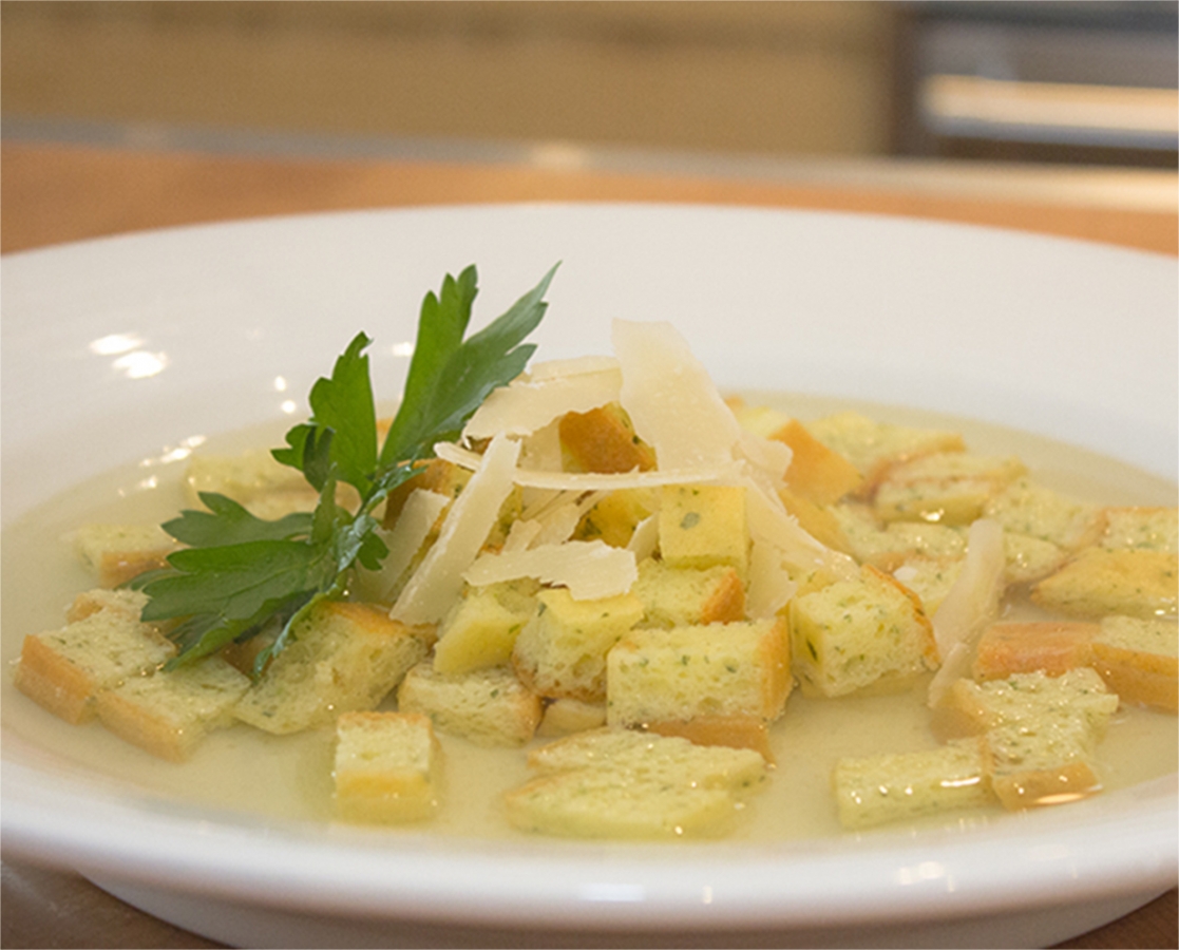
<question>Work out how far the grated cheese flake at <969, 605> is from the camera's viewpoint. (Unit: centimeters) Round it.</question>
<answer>about 26 cm</answer>
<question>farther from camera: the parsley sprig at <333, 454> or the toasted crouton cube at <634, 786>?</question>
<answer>the parsley sprig</answer>
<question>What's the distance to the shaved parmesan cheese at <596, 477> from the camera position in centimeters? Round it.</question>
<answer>about 25 cm</answer>
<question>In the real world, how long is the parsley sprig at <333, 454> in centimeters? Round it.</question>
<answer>about 7 cm</answer>
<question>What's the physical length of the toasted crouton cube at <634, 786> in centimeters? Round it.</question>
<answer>about 3 cm</answer>
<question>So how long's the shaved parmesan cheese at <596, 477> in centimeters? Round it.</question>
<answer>about 4 cm</answer>
